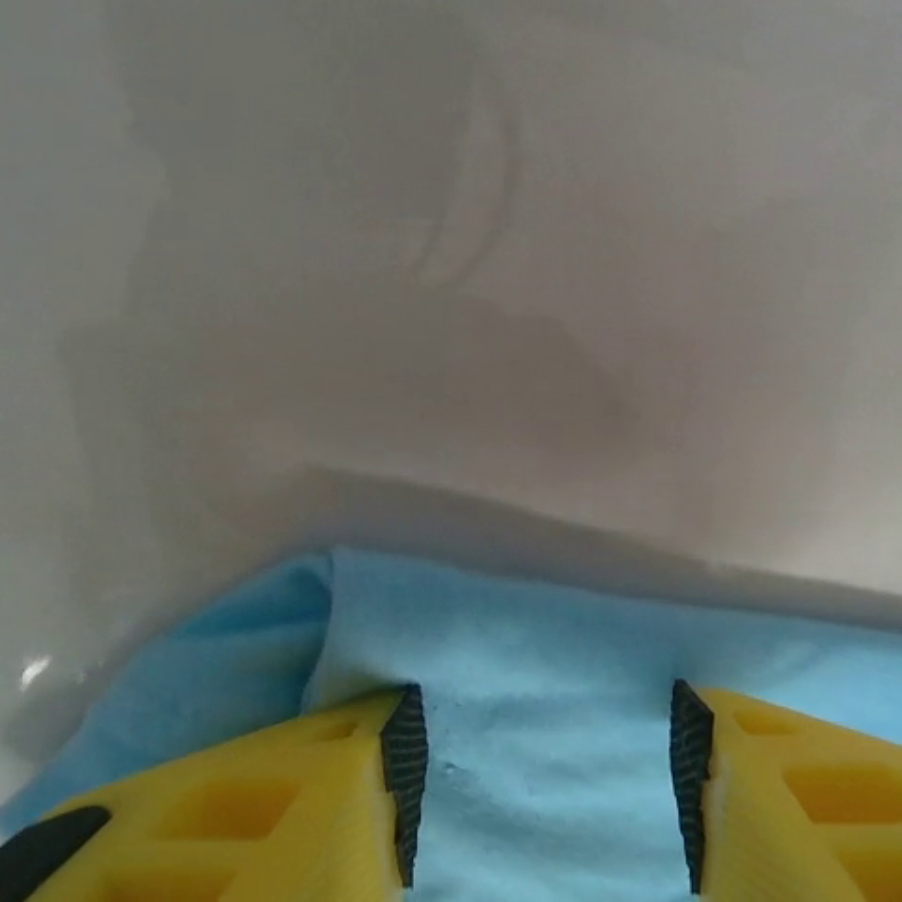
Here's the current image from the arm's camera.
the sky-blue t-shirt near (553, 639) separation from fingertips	1.3 cm
